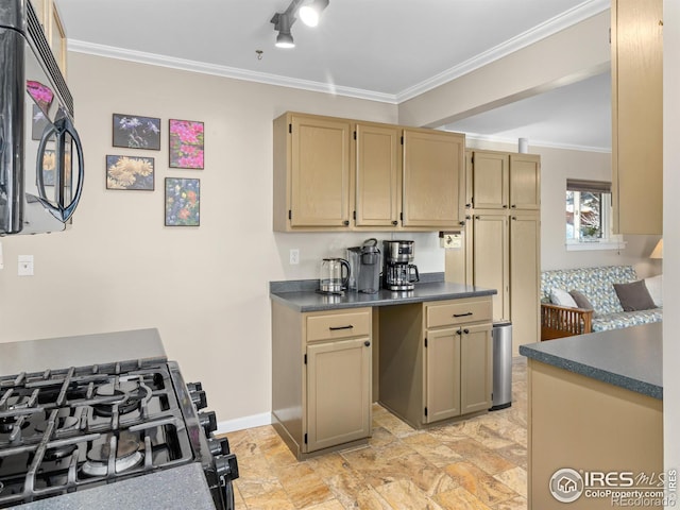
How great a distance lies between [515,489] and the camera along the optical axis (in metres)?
2.36

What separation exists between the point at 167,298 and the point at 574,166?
501cm

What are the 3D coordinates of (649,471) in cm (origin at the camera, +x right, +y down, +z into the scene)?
(86, 60, 124)

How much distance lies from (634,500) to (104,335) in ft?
6.40

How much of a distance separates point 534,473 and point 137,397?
136 centimetres

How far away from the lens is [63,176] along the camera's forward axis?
97 centimetres

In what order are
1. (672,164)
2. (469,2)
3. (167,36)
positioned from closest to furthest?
(672,164) → (469,2) → (167,36)

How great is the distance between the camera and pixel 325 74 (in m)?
3.14

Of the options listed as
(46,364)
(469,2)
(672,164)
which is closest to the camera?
(672,164)

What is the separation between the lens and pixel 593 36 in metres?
2.21

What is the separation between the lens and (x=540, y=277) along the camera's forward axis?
4820 mm

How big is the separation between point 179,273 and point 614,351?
244 cm

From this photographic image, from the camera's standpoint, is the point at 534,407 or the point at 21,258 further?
the point at 21,258

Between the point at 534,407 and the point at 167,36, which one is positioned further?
the point at 167,36

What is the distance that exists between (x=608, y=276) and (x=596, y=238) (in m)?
0.61

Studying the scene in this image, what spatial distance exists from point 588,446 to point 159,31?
2787 mm

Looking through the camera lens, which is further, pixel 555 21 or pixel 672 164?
pixel 555 21

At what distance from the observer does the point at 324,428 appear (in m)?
2.74

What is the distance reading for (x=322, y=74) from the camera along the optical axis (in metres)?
3.14

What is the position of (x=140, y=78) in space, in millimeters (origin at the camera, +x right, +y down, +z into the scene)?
(-1244, -1105, 2801)

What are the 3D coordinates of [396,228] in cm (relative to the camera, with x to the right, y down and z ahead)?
(42, -19, 329)

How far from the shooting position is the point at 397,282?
11.0 ft

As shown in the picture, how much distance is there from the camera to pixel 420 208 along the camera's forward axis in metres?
3.36
